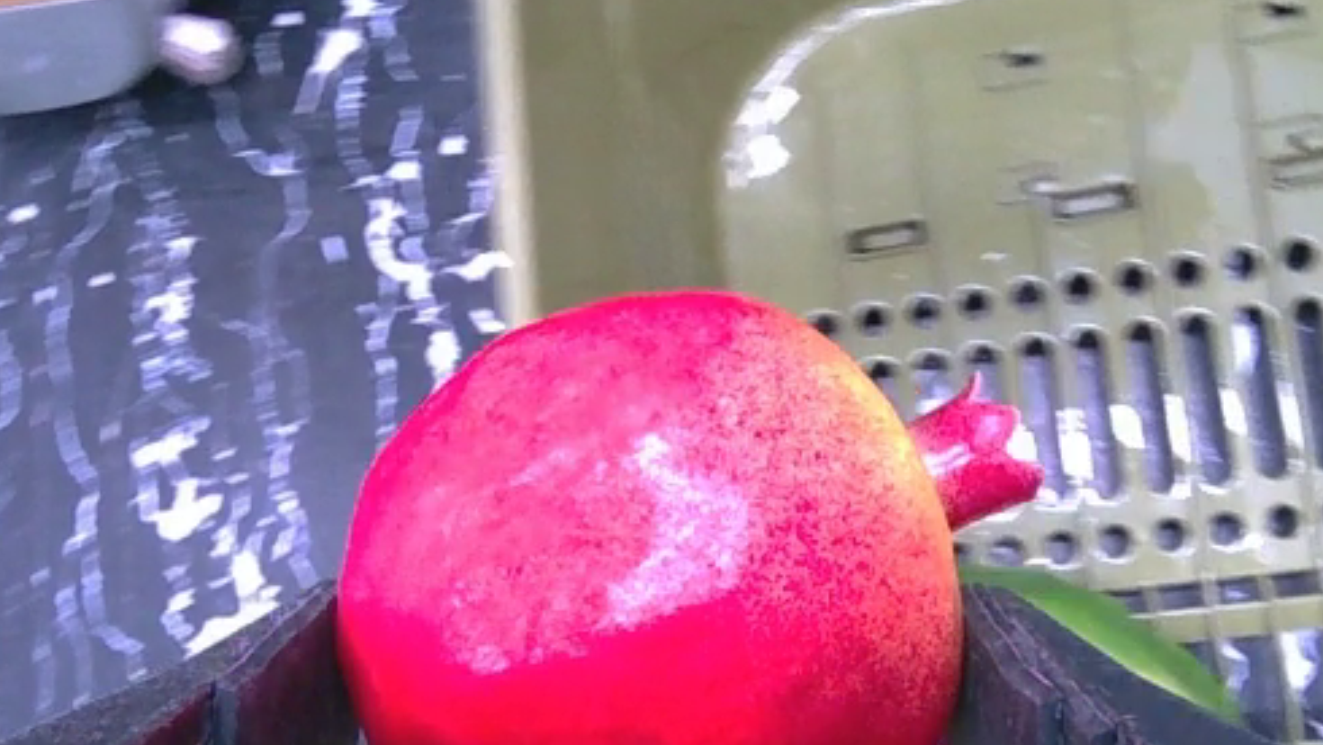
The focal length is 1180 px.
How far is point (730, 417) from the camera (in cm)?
11.5
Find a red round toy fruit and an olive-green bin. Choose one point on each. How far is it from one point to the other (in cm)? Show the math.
Red round toy fruit: pixel (652, 592), depth ~ 10.9 cm
Olive-green bin: pixel (1297, 133), depth ~ 34.5 cm
Gap in the image plane ~ 20.9 cm
Depth gap = 34.5 - 10.9 = 23.6 cm
Total distance = sqrt(gap in the image plane**2 + depth gap**2) = sqrt(20.9**2 + 23.6**2) = 31.5 cm
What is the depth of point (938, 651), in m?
0.123
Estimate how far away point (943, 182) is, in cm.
36.7
